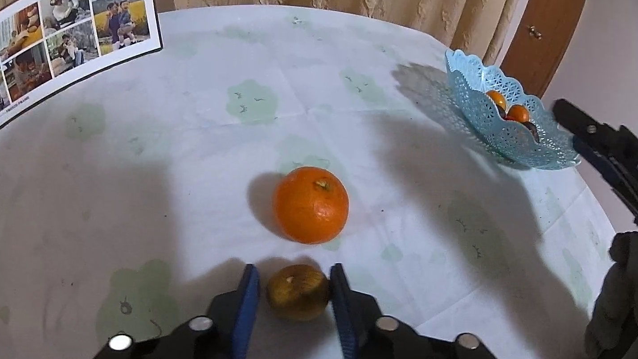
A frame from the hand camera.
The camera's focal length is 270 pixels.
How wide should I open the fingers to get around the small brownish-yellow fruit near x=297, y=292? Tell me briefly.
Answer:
1.0 in or so.
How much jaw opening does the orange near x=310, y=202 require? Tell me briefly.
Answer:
1.4 in, roughly.
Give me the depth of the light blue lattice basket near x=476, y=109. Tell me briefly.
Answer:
I'd estimate 8.4 in.
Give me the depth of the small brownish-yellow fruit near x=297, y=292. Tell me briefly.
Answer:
The small brownish-yellow fruit near x=297, y=292 sits about 4.2 in away.
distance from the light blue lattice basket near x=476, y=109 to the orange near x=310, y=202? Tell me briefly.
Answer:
About 8.3 in apart.
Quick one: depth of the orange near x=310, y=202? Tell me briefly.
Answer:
Maybe 4.8 in.
